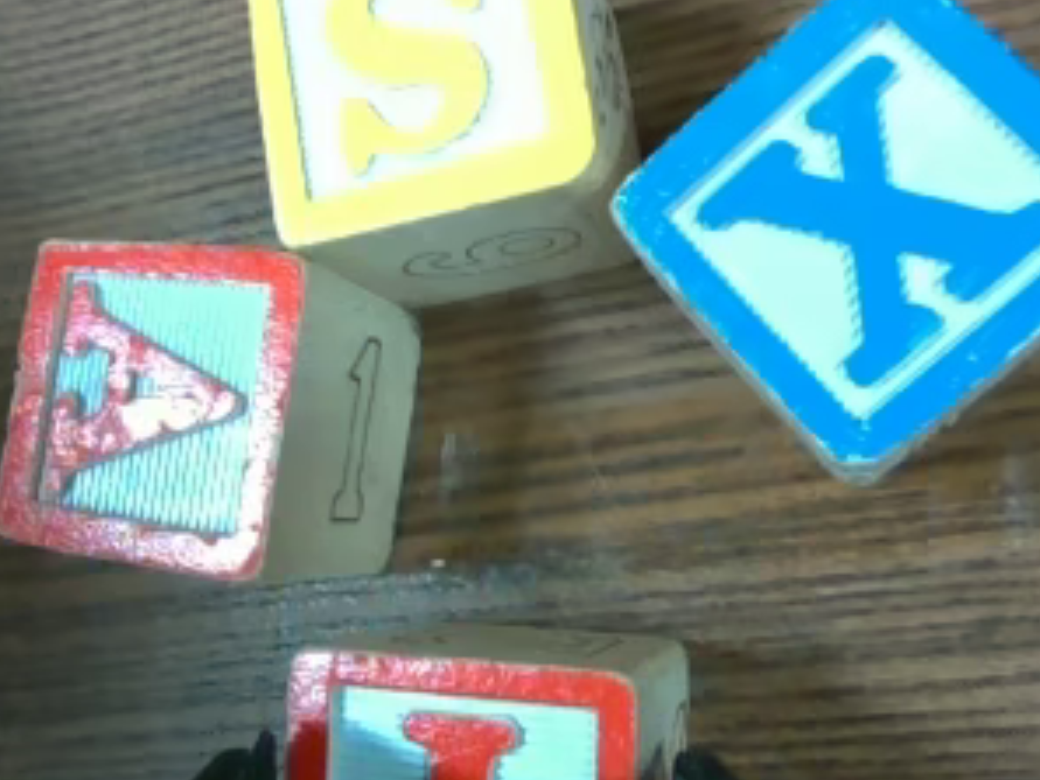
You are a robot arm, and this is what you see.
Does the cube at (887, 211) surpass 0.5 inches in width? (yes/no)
Yes.
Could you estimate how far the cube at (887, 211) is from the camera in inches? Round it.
Roughly 3 inches from the viewpoint.
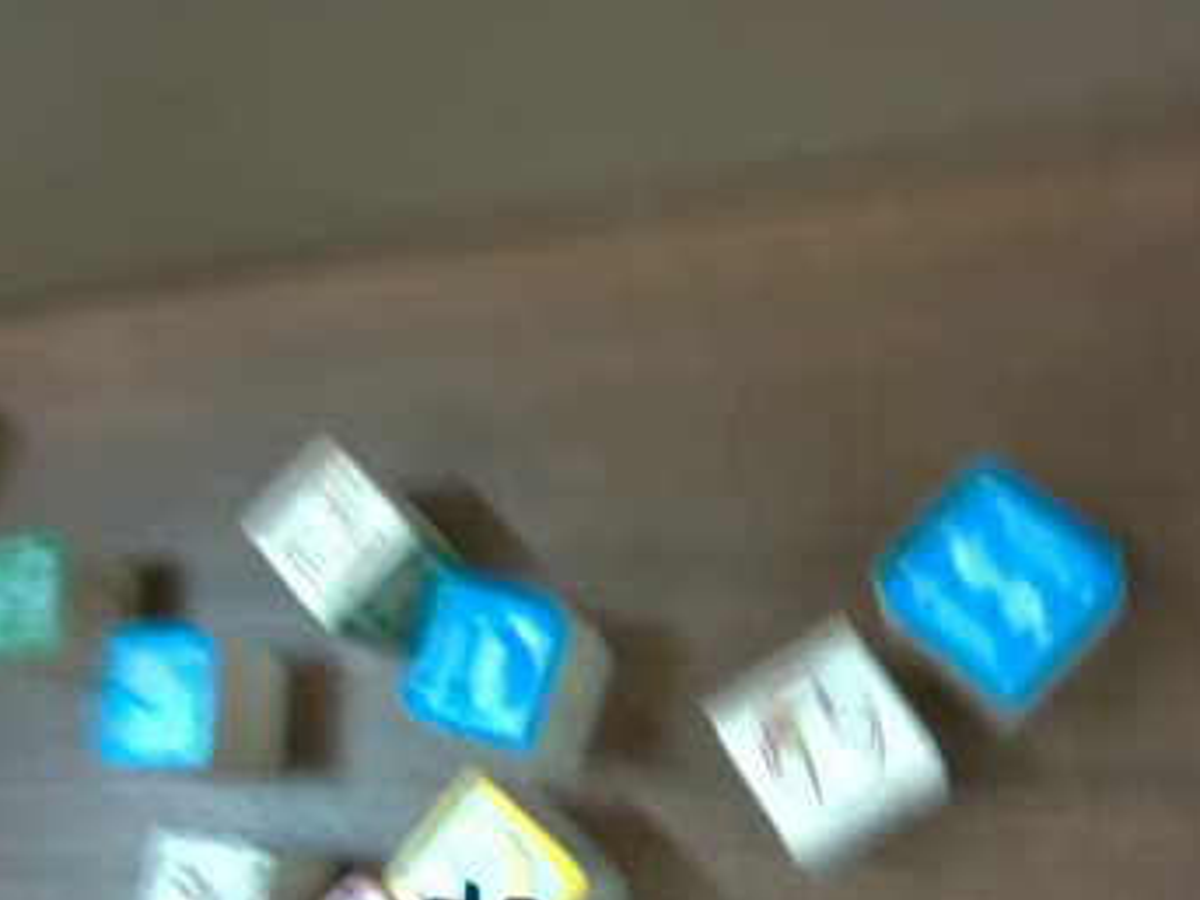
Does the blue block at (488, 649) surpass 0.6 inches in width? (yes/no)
Yes.
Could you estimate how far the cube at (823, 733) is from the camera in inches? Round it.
Roughly 8 inches from the viewpoint.
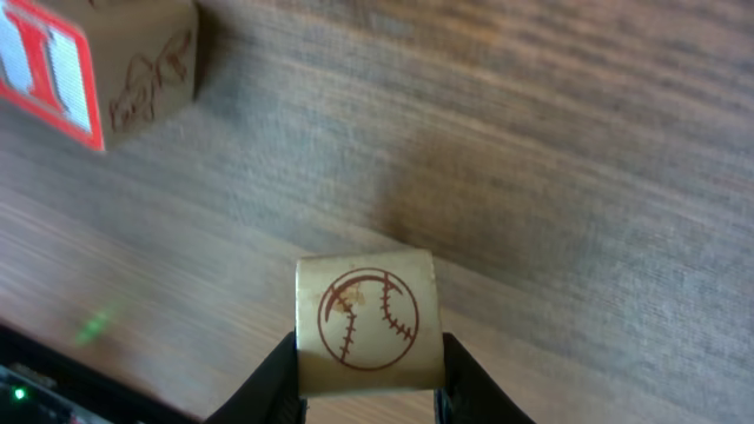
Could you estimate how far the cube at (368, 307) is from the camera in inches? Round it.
Roughly 3 inches from the viewpoint.
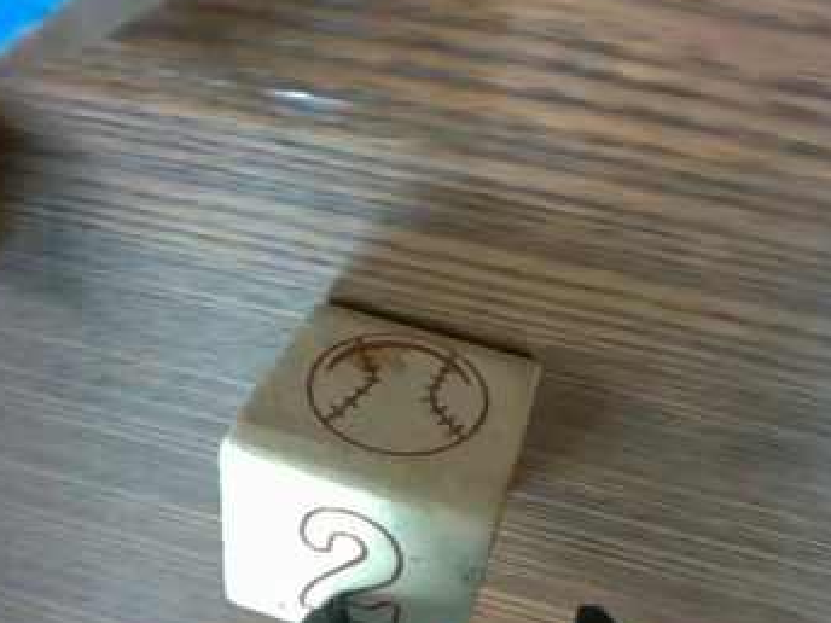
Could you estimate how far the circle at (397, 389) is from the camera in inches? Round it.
Roughly 4 inches from the viewpoint.
